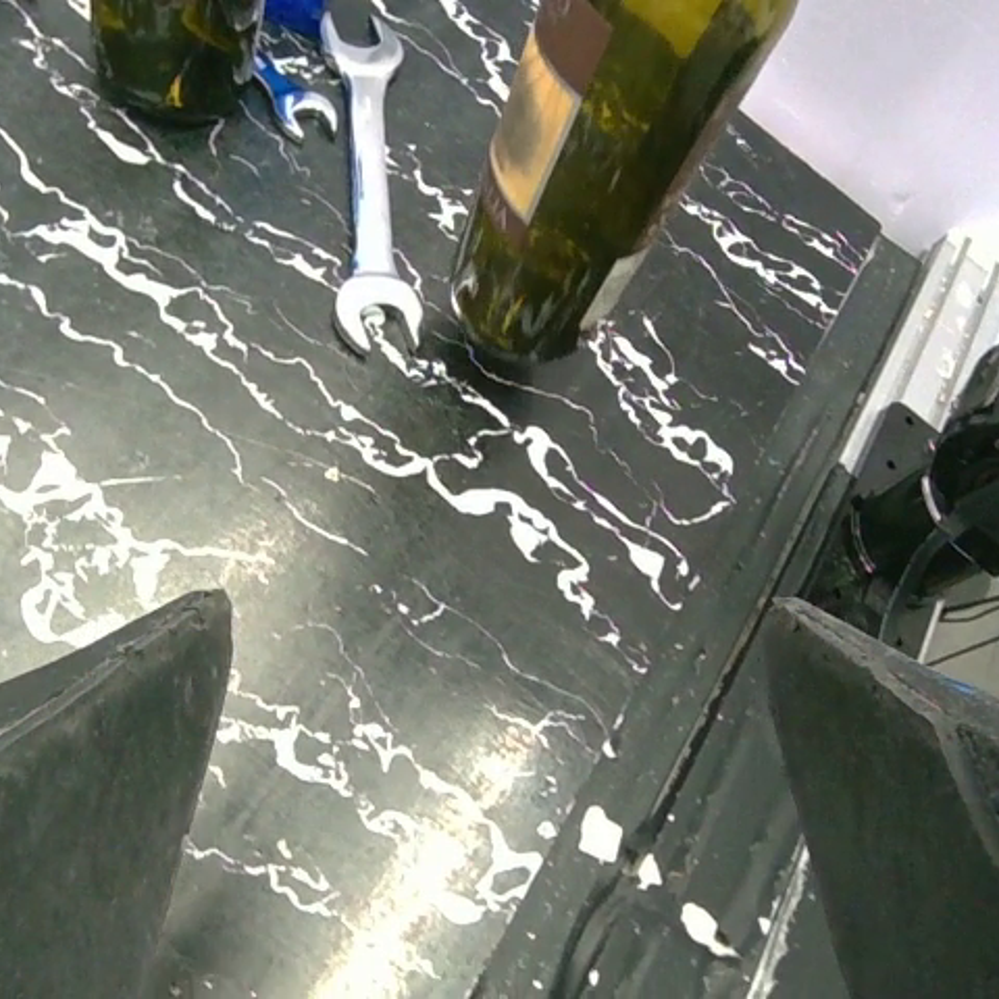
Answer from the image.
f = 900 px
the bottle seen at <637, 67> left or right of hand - right
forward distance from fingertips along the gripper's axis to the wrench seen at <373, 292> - 10.7 inches
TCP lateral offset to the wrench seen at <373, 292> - 2.4 inches left
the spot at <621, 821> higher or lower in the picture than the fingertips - lower
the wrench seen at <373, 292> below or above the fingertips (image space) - above
